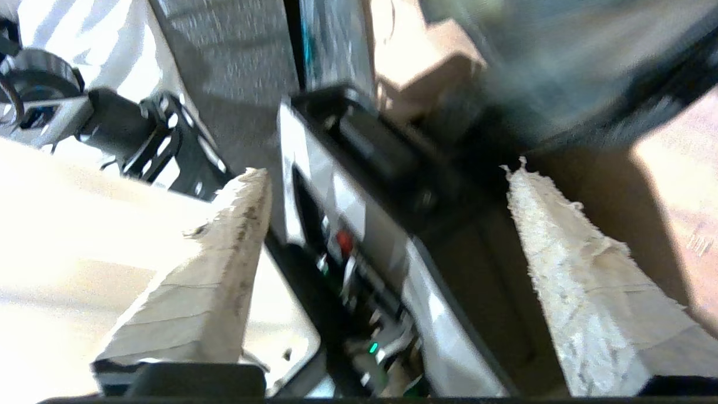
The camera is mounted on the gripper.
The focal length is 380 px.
Operator: depth from camera for the spot at [359, 209]
Robot: 14.0 inches
Operator: What depth would a depth sensor at the camera report for the spot at [13, 107]?
Robot: 18.2 inches
Operator: What is the distance between the spot at [473, 121] and the spot at [146, 79], measured point to point?
Robot: 22.2 inches
Operator: What is the depth value of the spot at [542, 385]?
Robot: 12.4 inches
Operator: I'd like to know which is nearer the camera: the spot at [146, 79] or the spot at [473, 121].
Robot: The spot at [473, 121]
Operator: Compute the depth of the spot at [160, 106] in camera coordinates.
Robot: 22.4 inches
